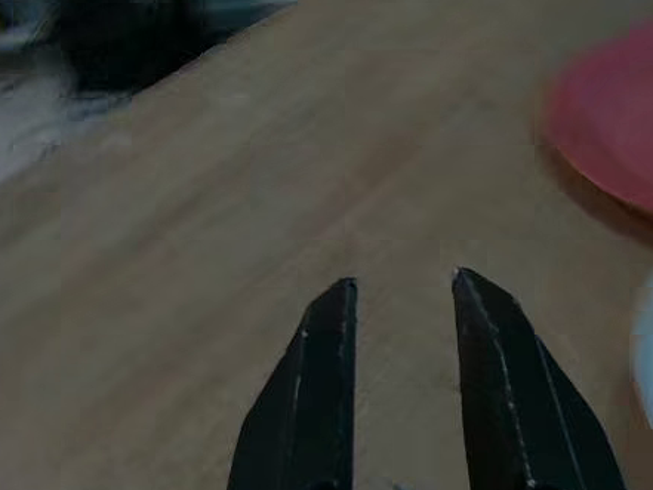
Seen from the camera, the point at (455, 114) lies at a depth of 411 millimetres.
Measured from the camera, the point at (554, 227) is 321 millimetres away.
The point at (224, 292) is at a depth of 343 millimetres.
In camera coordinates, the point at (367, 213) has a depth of 361 millimetres.
